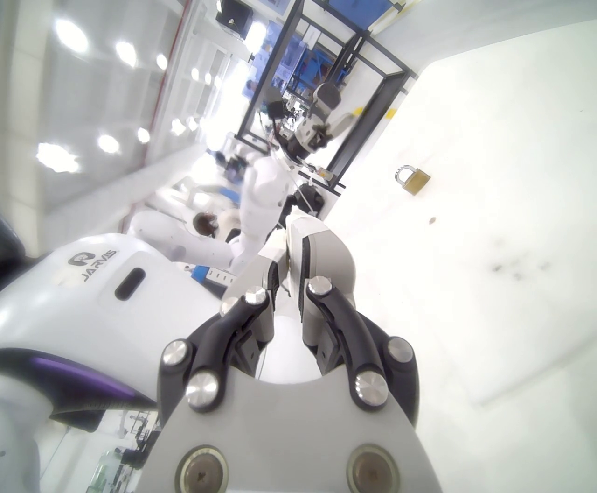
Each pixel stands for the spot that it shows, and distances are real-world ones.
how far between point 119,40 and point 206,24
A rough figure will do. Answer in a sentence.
It's about 175 centimeters.
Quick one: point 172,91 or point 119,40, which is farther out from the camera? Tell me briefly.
Point 172,91, by depth.
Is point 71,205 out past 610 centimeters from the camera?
Nope.
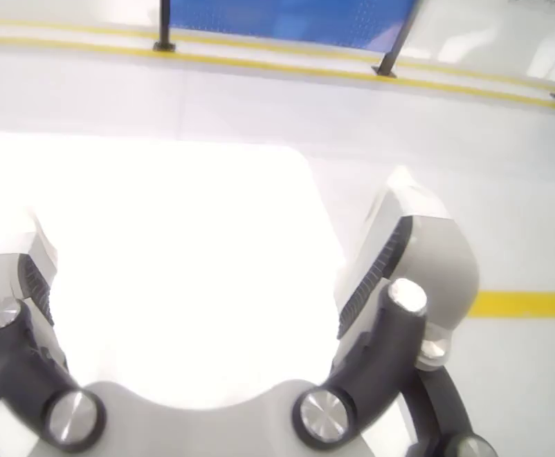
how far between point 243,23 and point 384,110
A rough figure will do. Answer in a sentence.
It's about 103 centimeters.
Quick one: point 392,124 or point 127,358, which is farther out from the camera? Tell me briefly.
Point 392,124, by depth.
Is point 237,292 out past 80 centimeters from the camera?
Nope.
